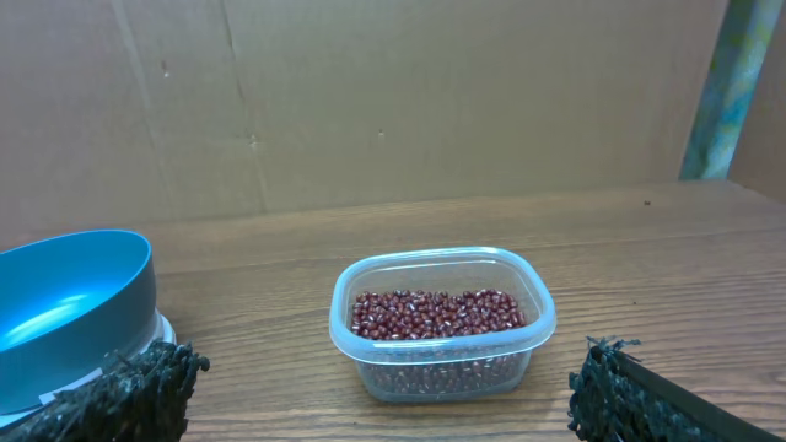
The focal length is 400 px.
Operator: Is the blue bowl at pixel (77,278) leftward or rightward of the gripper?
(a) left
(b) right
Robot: (a)
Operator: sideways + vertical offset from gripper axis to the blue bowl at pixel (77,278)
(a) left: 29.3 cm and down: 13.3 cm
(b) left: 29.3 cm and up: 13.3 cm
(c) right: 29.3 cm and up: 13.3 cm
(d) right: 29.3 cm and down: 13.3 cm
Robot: (a)
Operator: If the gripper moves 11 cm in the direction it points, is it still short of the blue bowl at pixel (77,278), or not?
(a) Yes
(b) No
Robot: (a)
